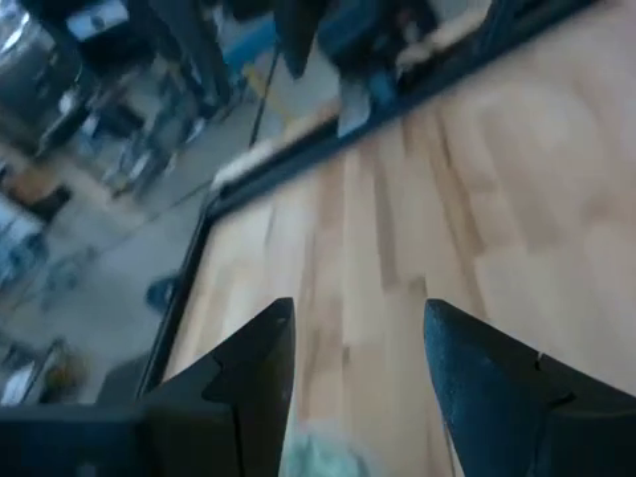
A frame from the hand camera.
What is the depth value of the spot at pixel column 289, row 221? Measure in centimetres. ~58.0 centimetres.
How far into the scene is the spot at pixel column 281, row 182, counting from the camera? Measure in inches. ~26.4 inches.
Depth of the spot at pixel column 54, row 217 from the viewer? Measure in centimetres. ~406.6 centimetres.
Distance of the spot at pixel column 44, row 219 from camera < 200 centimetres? No.
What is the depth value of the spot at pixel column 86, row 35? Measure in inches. ~8.6 inches.
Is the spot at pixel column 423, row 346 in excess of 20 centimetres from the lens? Yes.
